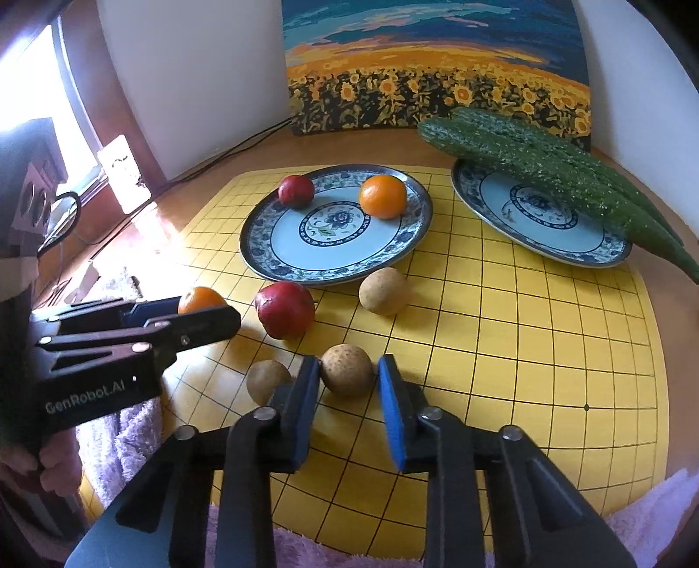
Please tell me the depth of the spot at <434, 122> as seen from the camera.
20.0 centimeters.
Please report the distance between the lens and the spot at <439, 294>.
15.3 centimeters.
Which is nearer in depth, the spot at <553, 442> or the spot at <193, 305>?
The spot at <553, 442>.
